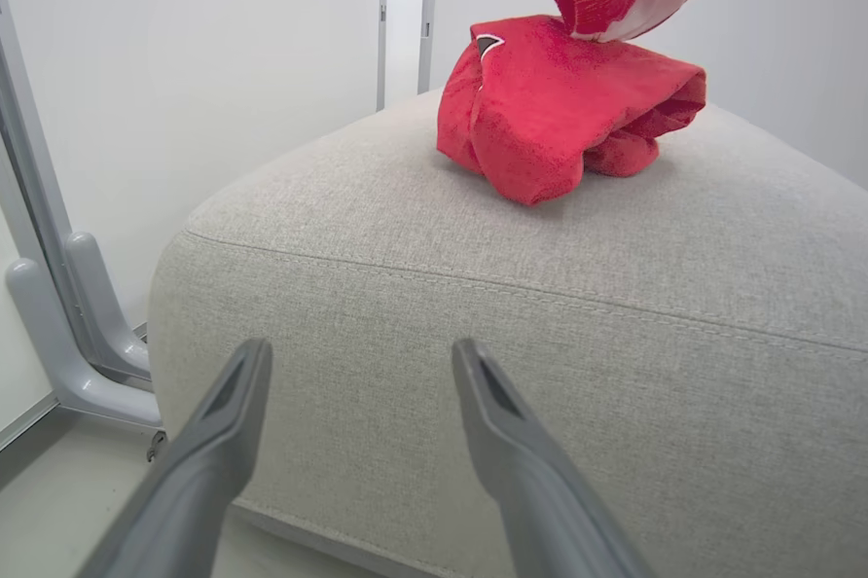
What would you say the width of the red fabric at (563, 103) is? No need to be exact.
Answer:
Probably around 148mm.
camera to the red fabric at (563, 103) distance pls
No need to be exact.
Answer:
Approximately 267mm.
